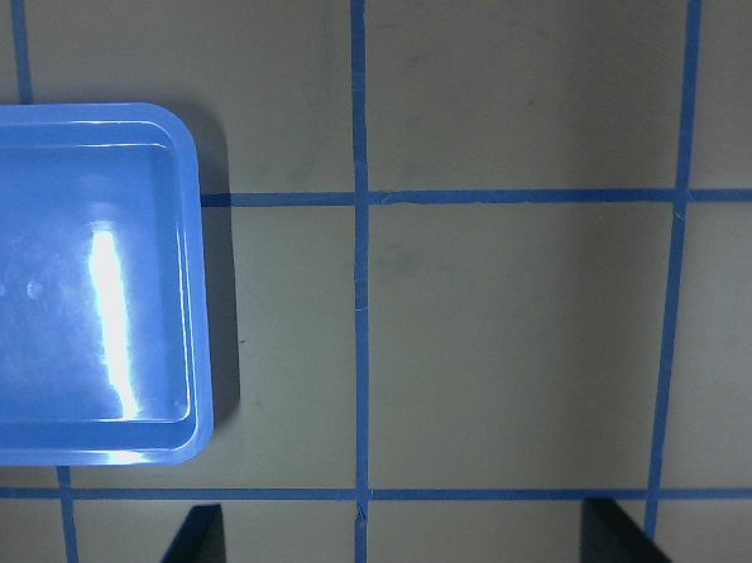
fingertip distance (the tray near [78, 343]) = 382 mm
